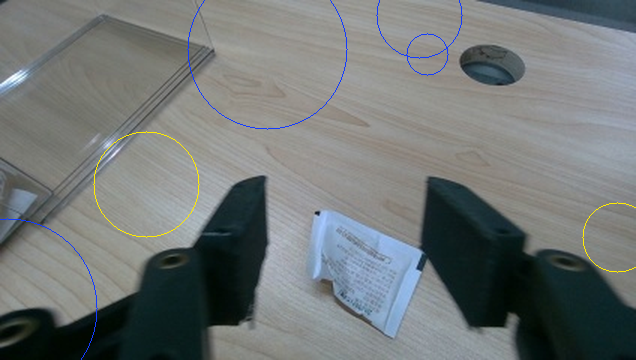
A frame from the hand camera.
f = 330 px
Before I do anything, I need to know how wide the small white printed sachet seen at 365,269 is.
0.058 meters.
